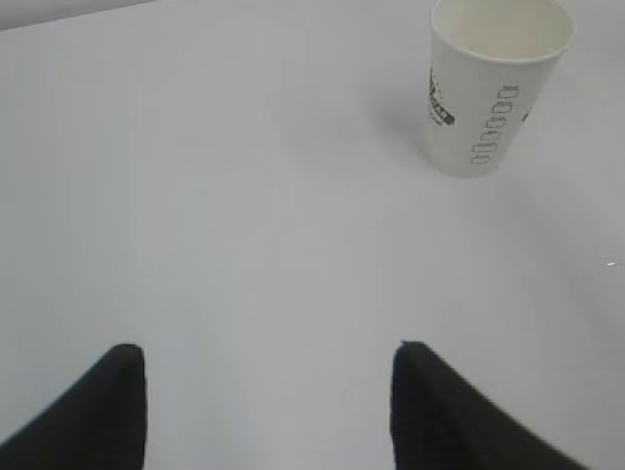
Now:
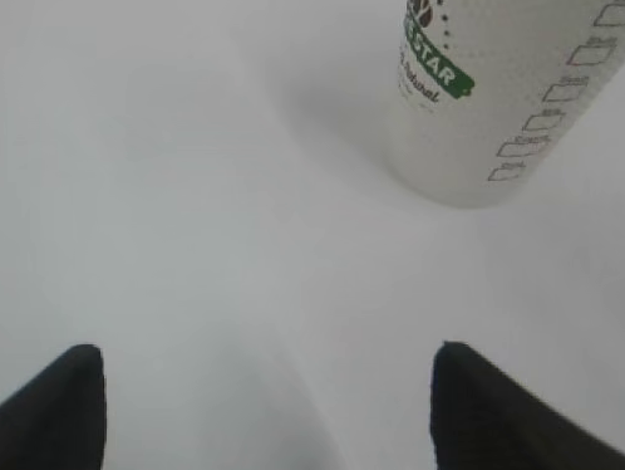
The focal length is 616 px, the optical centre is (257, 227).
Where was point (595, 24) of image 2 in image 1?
[498, 96]
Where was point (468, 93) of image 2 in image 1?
[453, 123]
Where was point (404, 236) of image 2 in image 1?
[428, 191]
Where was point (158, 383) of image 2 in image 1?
[307, 245]
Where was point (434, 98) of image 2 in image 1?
[440, 124]
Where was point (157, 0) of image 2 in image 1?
[308, 63]
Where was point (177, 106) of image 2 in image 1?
[318, 123]
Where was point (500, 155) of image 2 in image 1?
[473, 151]
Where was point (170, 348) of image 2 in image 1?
[312, 232]
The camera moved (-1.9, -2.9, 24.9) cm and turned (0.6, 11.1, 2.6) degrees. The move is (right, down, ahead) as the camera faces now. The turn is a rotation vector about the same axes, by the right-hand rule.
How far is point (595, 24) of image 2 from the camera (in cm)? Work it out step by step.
In image 1: (498, 96)
Lens distortion: small
Without the rotation = (498, 96) rotated by (-0.6, -11.1, -2.6) degrees = (363, 102)
Disparity in x = 363 - 595 = -232 px
Pixels from centre = 363 - 257 = 106 px
Depth = (focal length · move right - pixels from centre · move ahead) / disparity = (616 · (-1.9) - 106 · 24.9) / (-232) = (-1170.4 - 2639.4) / (-232) = -3809.8 / (-232) = 16.4 cm
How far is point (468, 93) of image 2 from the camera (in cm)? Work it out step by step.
In image 1: (453, 123)
Lens distortion: small
Without the rotation = (453, 123) rotated by (-0.6, -11.1, -2.6) degrees = (323, 128)
Disparity in x = 323 - 468 = -145 px
Pixels from centre = 323 - 257 = 66 px
Depth = (focal length · move right - pixels from centre · move ahead) / disparity = (616 · (-1.9) - 66 · 24.9) / (-145) = (-1170.4 - 1643.4) / (-145) = -2813.8 / (-145) = 19.4 cm
